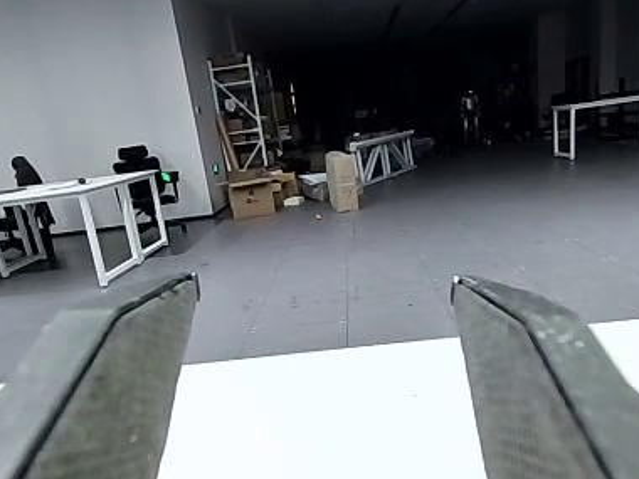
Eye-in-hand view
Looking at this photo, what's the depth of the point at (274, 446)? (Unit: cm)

35cm

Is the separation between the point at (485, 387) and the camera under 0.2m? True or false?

true

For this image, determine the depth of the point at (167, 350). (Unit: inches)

3in

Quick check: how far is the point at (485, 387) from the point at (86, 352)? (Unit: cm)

6cm

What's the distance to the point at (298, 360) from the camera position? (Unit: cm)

46cm

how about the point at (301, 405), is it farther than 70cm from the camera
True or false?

false

